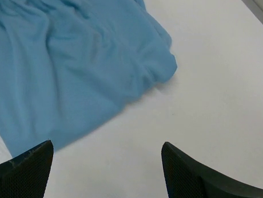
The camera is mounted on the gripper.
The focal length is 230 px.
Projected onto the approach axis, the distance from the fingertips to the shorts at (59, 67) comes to 15 cm.
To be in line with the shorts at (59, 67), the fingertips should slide 7 cm to the left.
